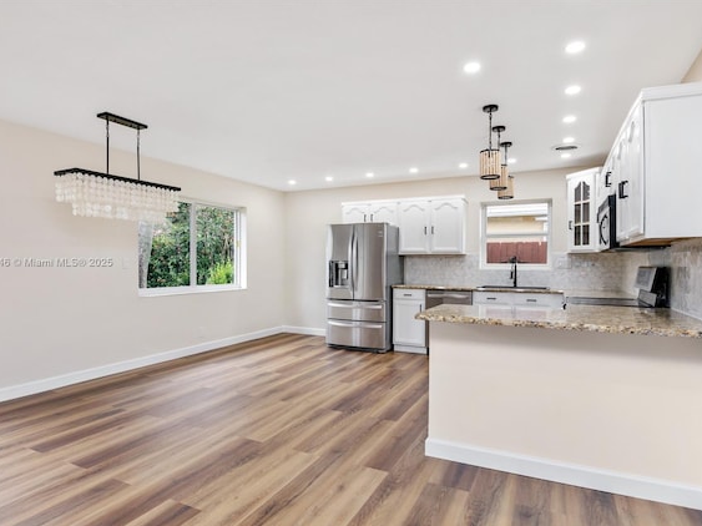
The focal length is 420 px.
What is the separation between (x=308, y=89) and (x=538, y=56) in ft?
4.99

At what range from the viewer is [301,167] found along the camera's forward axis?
5.50 meters

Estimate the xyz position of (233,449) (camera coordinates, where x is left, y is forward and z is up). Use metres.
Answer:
(0.77, 2.78, -1.23)

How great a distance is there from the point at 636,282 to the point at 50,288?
5.35 m

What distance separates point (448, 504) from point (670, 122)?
87.6 inches

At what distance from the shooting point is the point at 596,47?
2.46 m

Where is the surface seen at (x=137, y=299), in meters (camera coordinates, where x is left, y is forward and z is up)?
(2.44, 4.84, -0.42)

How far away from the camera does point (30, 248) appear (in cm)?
389

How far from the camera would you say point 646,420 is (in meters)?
2.21

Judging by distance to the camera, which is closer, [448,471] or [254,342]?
[448,471]

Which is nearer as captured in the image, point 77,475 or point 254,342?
point 77,475

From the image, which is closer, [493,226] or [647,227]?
[647,227]

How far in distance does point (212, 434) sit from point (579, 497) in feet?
7.63

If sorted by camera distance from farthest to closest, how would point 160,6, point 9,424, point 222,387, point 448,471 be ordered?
point 222,387
point 9,424
point 448,471
point 160,6

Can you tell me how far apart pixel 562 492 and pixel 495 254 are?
408 centimetres

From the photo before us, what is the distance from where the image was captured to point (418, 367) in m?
4.99

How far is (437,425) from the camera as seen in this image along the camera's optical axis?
106 inches

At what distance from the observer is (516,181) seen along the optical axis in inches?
225

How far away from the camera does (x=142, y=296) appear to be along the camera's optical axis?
4918 millimetres

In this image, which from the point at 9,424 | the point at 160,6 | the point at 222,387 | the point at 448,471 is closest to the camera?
the point at 160,6

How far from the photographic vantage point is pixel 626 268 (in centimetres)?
503

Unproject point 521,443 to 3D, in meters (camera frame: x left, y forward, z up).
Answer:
(-1.00, 2.48, -1.06)

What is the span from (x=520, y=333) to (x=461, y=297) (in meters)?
3.06
